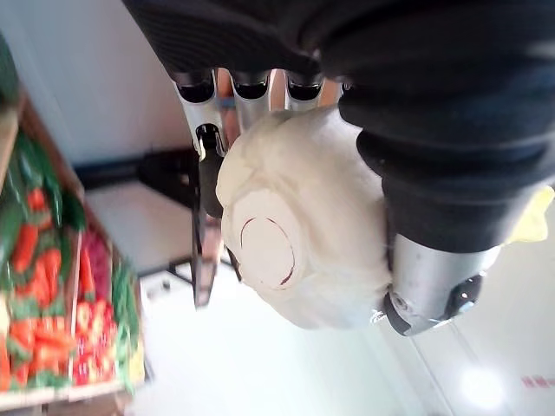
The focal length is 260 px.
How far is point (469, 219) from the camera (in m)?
0.063
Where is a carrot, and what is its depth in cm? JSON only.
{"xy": [28, 237], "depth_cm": 39.6}
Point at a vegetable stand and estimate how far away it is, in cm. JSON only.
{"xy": [48, 328], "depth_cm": 46.7}
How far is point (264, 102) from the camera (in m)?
0.126
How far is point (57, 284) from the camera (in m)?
0.505
